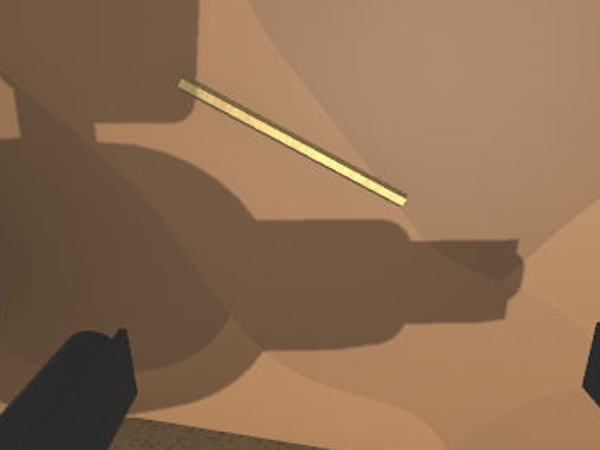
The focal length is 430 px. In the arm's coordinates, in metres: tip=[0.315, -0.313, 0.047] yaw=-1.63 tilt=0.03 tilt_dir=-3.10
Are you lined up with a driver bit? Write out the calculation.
Driver bit: at (290, 140)
Spot straight below the gripper: (347, 273)
Error right in the image: about -0.014 m
Error up in the image: about 0.039 m
Image right, in the arm's axes = (cos(yaw), sin(yaw)) = (cos(-1.63), sin(-1.63)) = (-0.059, -0.998)
Image up, in the arm's axes = (-sin(yaw), cos(yaw)) = (0.998, -0.059)
Move = error right * image right + error up * image up = -0.014 * (-0.059, -0.998) + 0.039 * (0.998, -0.059) = (0.040, 0.012) m
New position = tip + move = (0.315, -0.313) + (0.040, 0.012) = (0.355, -0.301) m
Distance to move = sqrt(0.040^2 + 0.012^2) = 0.042 m
Lined up (within 0.02 m)? 0.042 >= 0.02, so no
